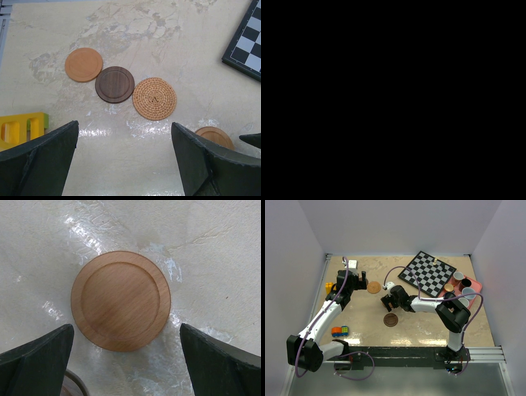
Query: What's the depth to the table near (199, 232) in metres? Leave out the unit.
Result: 0.17
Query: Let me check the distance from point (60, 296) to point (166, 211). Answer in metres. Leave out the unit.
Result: 0.13
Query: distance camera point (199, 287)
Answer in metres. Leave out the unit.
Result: 0.17
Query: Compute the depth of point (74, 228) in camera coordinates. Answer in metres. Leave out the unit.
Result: 0.17
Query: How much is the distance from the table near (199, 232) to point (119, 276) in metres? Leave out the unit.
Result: 0.09
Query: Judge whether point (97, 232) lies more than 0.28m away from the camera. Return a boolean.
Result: false
